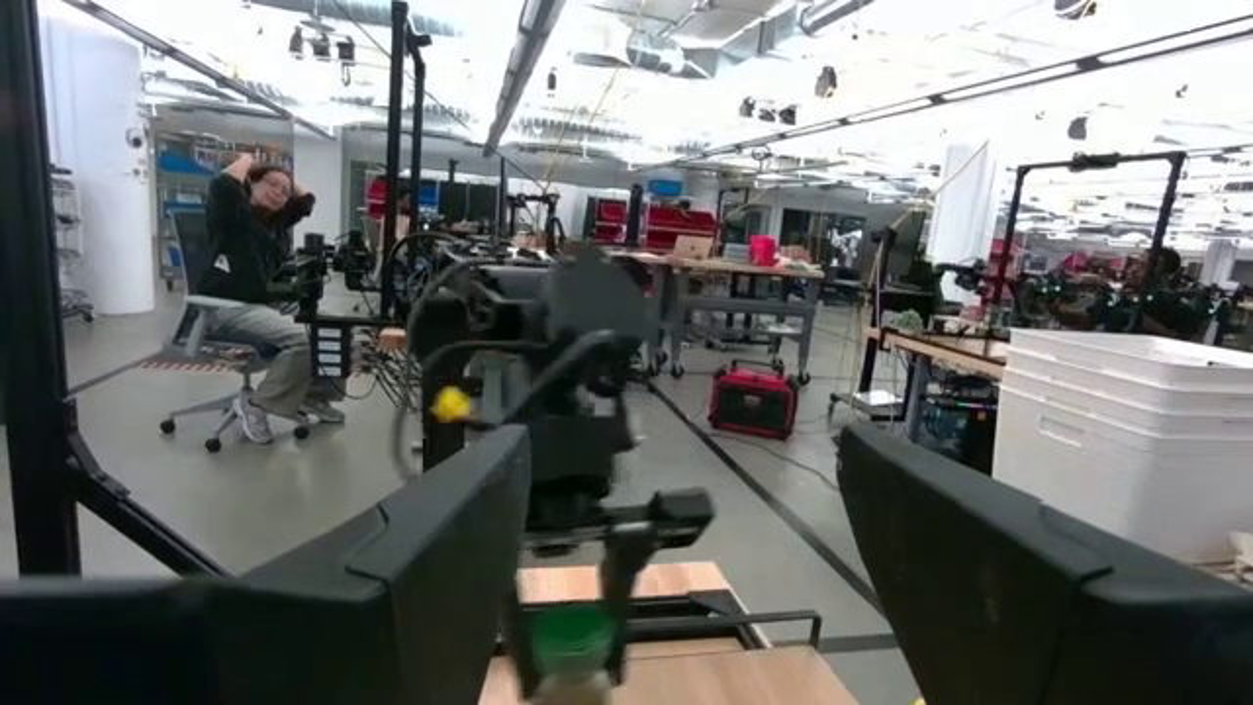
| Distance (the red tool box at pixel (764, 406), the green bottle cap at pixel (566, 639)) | 3.99m. |
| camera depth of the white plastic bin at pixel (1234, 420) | 0.94m. |
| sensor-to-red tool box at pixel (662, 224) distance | 5.40m. |
